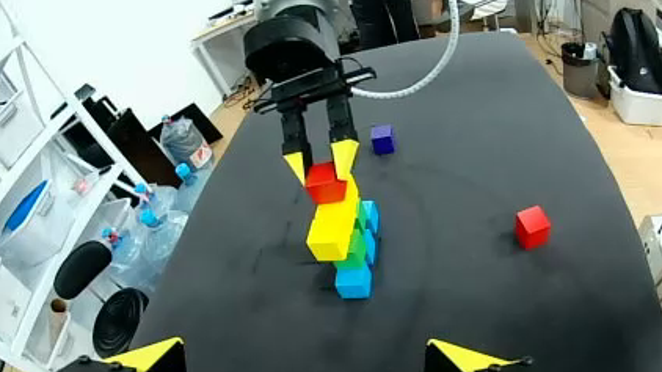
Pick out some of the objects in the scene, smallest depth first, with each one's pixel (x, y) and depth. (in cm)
1. yellow cube: [331, 229], 30.8 cm
2. green cube: [355, 259], 32.7 cm
3. blue cube: [353, 283], 33.1 cm
4. blue cube: [369, 209], 38.5 cm
5. purple cube: [383, 140], 46.5 cm
6. white storage bin: [41, 223], 107.7 cm
7. clear plastic water bottle: [163, 234], 126.6 cm
8. white shelf: [90, 203], 135.1 cm
9. clear plastic water bottle: [193, 182], 143.0 cm
10. clear plastic water bottle: [160, 198], 143.9 cm

